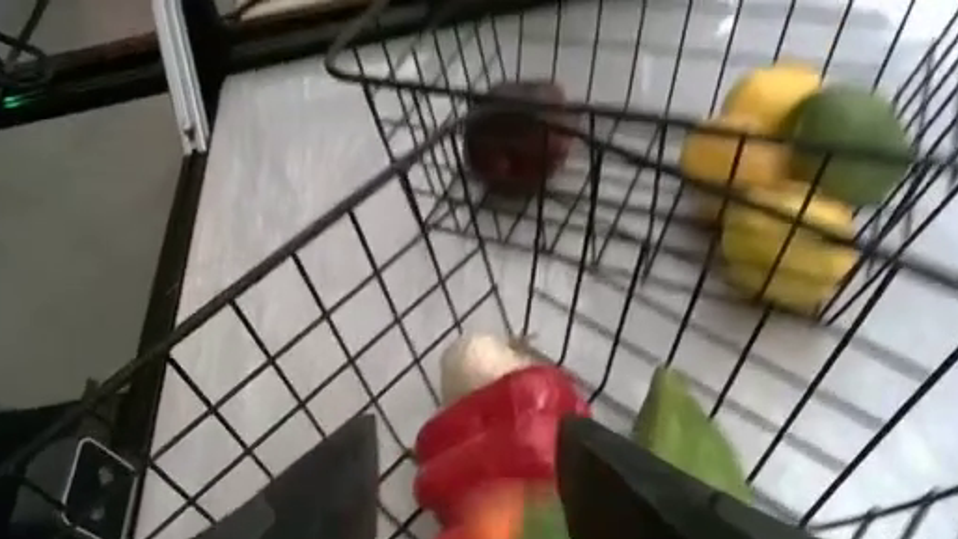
<question>Teleop check — nudging the hand 100 millimeters forward, would it still be short of the yellow fruit near 817,263? (yes/no)</question>
<answer>Yes.</answer>
<question>distance left right from fingers to the yellow fruit near 817,263?</question>
<answer>For the yellow fruit near 817,263: 185 millimeters right.</answer>
<question>From this vantage point, how far off is the green round fruit near 845,120?</question>
<answer>I'd estimate 308 millimeters.</answer>
<question>what correction lines the end effector up with the green round fruit near 845,120? horizontal and vertical</question>
<answer>The move is 214 millimeters right and 55 millimeters up.</answer>
